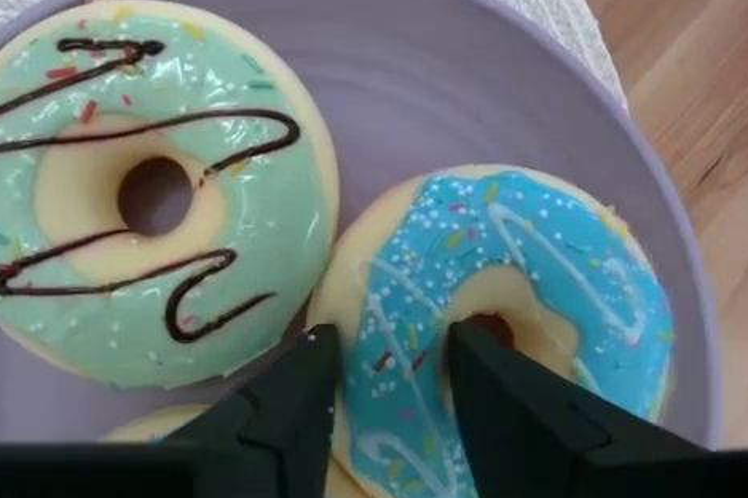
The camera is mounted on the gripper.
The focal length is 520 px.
the dark squiggle at <134, 48> offset from the fingertips along pointing direction (mm) = 12
left/right shift for the small blue-iced donut at <485, 240> (mm) = right by 17
sideways and up-down fingertip shift to the dark squiggle at <134, 48> (mm) = left by 52, up by 60
